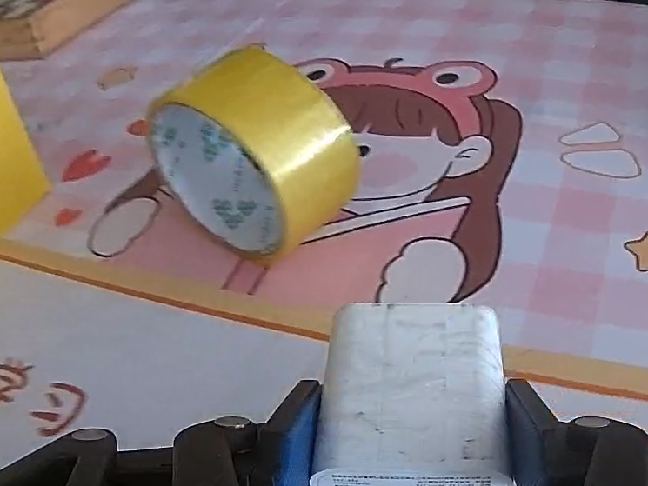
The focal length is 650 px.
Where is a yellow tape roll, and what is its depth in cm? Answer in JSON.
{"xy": [256, 149], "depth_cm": 22.8}
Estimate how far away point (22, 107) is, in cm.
44.8
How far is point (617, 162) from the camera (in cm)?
30.7
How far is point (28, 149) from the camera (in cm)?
32.4
